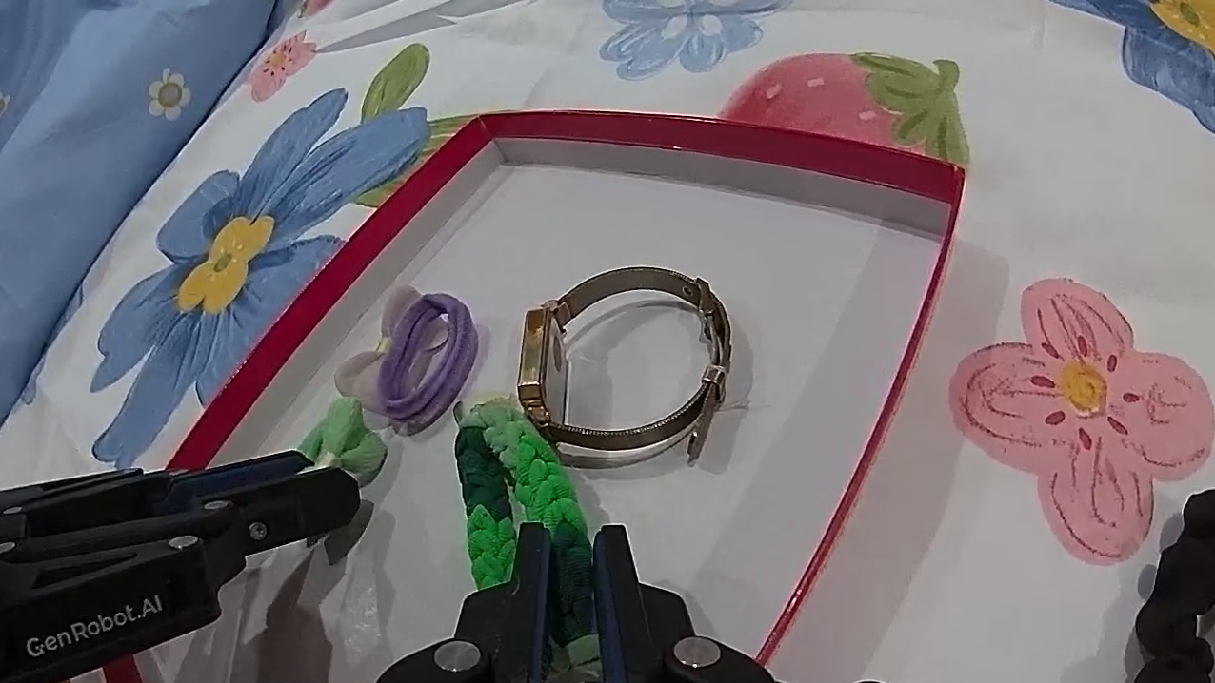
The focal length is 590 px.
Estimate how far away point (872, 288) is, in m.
0.153
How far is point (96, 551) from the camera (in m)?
0.099
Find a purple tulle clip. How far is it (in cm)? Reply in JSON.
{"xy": [422, 378], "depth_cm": 19.6}
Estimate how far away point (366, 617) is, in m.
0.158
